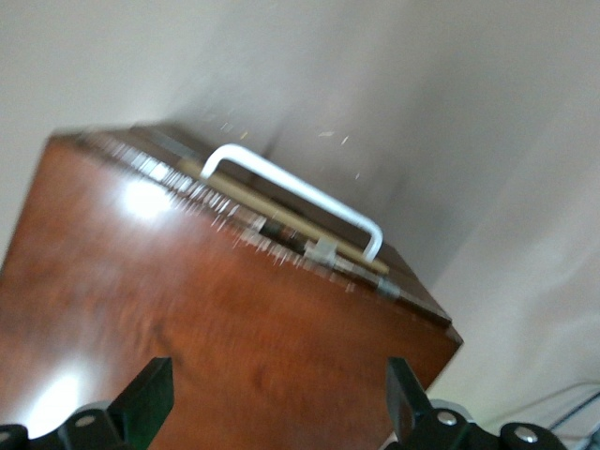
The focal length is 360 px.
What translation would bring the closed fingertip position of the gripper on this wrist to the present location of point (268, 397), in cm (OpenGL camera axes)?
(-1.8, -7.8, -13.8)

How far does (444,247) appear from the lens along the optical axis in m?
0.499

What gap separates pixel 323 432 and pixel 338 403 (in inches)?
1.33

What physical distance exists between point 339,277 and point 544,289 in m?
0.412

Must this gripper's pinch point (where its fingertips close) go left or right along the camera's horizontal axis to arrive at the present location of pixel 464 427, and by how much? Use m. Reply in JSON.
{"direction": "right", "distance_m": 0.055}

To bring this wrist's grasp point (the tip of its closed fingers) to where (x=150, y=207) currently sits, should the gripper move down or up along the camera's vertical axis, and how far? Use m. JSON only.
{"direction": "up", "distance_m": 0.077}

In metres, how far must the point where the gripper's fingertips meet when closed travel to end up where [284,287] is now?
0.110

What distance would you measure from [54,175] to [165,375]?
17.4 cm

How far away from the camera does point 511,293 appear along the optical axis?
526mm

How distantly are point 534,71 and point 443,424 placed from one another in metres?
0.481

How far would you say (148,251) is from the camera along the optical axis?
0.848ft

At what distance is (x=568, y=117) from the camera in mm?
455

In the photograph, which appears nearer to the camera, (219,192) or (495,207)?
(219,192)

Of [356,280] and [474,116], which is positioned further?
[474,116]

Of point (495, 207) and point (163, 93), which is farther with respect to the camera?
point (495, 207)

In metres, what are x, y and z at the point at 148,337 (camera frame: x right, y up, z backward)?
(-0.119, -0.083, -0.279)

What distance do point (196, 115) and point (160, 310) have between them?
0.826 feet

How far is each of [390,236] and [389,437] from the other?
0.246 meters

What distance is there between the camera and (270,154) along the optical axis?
17.64 inches

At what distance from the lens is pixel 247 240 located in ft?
0.854

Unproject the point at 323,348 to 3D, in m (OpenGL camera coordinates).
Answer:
(0.017, -0.096, -0.291)

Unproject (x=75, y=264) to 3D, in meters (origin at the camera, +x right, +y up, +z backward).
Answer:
(-0.163, -0.026, -0.258)

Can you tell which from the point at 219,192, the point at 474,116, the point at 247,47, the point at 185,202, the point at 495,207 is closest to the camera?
the point at 185,202

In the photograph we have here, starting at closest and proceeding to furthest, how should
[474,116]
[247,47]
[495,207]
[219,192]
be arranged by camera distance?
[219,192] < [247,47] < [474,116] < [495,207]

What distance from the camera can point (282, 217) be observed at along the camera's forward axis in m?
0.306

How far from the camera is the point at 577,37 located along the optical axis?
1.402 ft

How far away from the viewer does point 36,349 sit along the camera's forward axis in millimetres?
276
